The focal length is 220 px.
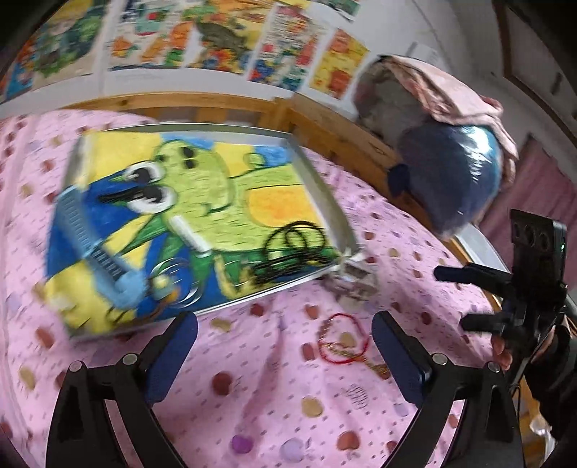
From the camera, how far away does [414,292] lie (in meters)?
0.292

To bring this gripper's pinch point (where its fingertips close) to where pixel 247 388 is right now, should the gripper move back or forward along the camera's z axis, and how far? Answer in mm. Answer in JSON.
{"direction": "forward", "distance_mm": 22}

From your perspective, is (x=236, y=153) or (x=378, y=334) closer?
(x=378, y=334)

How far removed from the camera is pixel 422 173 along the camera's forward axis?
42.0cm

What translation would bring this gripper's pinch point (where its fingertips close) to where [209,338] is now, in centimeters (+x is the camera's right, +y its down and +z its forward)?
(-6.5, 4.1, 4.2)

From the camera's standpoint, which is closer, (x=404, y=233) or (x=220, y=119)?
(x=404, y=233)

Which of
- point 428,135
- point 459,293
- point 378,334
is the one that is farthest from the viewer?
point 428,135

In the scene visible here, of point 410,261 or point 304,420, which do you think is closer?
point 304,420

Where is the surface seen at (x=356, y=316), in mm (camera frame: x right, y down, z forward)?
(82, 76, 238)

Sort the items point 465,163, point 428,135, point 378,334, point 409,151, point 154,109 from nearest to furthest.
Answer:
point 378,334 → point 465,163 → point 428,135 → point 409,151 → point 154,109

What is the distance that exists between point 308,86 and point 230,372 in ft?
3.630

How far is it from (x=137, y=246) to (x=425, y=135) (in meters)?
0.566

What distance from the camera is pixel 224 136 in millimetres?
304

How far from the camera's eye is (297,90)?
822 millimetres

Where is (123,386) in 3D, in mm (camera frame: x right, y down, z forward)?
(-53, 45, 48)

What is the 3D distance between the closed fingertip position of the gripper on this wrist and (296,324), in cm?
8.6

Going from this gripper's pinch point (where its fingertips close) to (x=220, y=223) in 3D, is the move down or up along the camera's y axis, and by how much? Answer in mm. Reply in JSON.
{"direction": "up", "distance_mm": 66}

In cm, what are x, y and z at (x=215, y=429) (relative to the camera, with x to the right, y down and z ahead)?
(-5.2, 13.3, 11.9)

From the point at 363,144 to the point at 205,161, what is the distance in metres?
0.543

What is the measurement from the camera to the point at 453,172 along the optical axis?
0.360 meters

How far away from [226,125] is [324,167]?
9.48 inches

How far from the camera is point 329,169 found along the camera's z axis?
1.507ft

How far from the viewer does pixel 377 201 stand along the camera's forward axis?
1.476 ft

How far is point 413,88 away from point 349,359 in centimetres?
55.2

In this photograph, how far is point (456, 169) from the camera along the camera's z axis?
13.90 inches

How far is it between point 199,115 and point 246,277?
71.8cm

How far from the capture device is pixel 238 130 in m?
0.310
